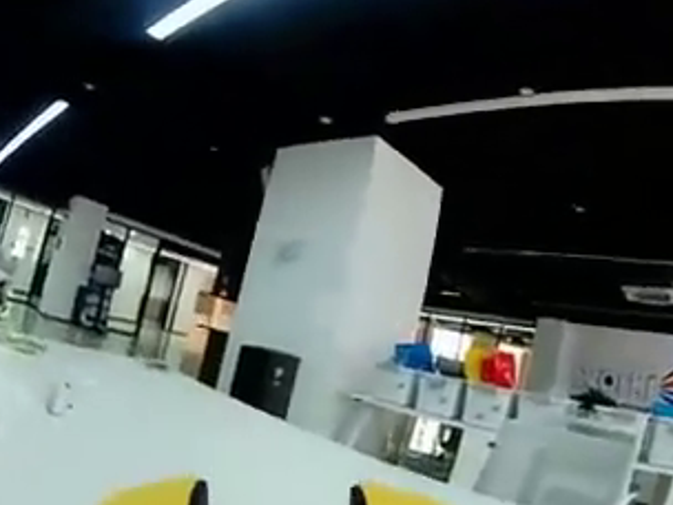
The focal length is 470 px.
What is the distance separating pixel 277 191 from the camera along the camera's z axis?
12.305 feet

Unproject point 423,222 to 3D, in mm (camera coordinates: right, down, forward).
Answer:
(718, -243, 3778)

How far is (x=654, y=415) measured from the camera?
1.79 m

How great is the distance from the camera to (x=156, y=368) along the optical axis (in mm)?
1776

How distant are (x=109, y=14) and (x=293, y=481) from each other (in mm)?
3145

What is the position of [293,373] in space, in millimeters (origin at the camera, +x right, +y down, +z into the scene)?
(-273, 792, 2991)

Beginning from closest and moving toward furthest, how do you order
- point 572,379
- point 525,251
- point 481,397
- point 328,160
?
point 481,397
point 328,160
point 525,251
point 572,379

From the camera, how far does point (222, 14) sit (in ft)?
8.53

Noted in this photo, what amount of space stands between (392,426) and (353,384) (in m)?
0.49

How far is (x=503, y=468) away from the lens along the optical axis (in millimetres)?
1234

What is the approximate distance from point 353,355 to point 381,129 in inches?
66.15

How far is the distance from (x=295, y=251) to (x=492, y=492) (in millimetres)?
2451

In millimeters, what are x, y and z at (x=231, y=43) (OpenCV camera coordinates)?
(-674, -1413, 2863)

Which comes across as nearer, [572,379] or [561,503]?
[561,503]

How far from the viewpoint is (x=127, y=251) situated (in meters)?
6.07

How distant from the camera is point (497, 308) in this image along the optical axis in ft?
22.00

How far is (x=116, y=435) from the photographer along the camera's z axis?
2.593 ft

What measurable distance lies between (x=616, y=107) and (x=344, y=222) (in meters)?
2.04

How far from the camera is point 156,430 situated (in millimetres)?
907

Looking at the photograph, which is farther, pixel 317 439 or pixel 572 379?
pixel 572 379

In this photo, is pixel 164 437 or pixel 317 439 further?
pixel 317 439

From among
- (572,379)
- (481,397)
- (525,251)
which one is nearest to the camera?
(481,397)

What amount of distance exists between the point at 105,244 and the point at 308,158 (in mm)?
4022
